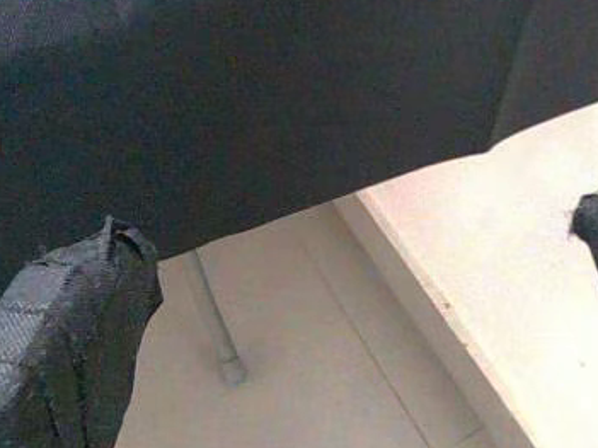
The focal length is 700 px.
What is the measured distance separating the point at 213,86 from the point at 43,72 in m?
0.046

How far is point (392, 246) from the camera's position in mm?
883

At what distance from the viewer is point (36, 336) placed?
0.072 metres

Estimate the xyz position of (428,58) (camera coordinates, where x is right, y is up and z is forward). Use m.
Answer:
(0.043, 0.054, 0.224)

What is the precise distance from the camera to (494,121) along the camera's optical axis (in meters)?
0.271

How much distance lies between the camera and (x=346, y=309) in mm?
901

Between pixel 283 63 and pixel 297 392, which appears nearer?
pixel 283 63

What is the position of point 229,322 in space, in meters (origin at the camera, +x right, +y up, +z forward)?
(-0.085, -0.120, 0.870)

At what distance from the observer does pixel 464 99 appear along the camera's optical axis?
0.250 metres

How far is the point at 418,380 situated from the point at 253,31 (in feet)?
2.423

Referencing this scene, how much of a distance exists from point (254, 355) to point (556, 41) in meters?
0.661

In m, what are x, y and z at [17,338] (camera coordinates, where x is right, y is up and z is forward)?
(-0.028, -0.011, 0.072)

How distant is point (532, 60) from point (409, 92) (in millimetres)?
56

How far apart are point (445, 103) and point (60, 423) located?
7.84 inches

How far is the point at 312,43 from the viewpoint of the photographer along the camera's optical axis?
0.644 ft

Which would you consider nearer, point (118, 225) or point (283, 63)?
point (118, 225)

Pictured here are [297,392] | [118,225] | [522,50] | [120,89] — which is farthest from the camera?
[297,392]

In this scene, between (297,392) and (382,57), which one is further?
(297,392)

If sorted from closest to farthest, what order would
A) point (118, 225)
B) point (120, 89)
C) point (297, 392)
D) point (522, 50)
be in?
point (118, 225), point (120, 89), point (522, 50), point (297, 392)

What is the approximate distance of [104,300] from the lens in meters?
0.085

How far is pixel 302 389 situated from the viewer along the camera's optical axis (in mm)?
842

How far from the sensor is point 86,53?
0.167 meters

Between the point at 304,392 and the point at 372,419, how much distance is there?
3.39 inches
